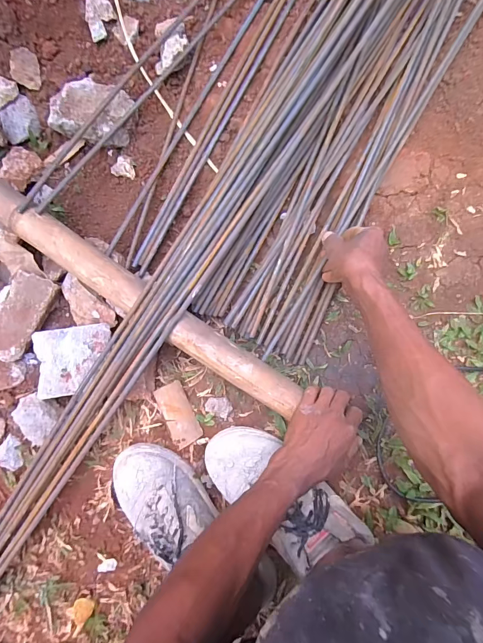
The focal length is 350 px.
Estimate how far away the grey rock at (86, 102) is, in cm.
51.8
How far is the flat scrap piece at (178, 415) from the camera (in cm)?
51.3
